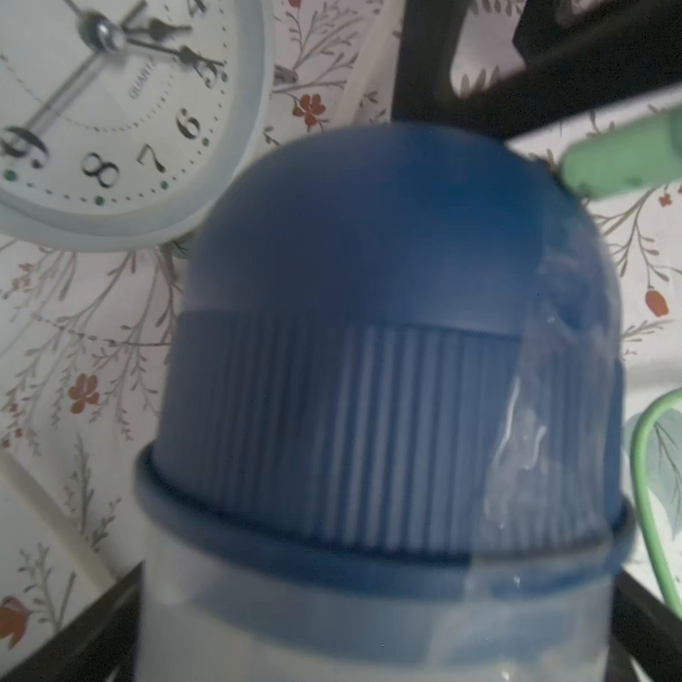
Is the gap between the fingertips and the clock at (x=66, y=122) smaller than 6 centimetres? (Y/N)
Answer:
N.
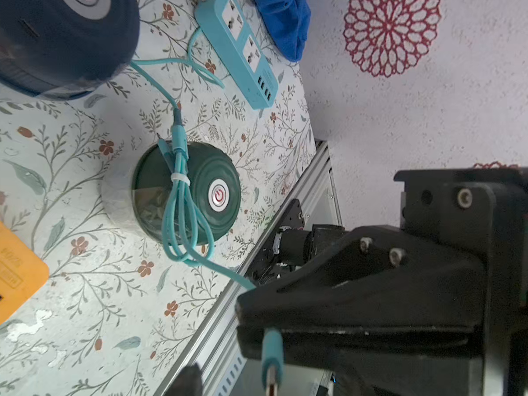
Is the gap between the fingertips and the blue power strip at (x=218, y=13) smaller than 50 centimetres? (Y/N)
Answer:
Y.
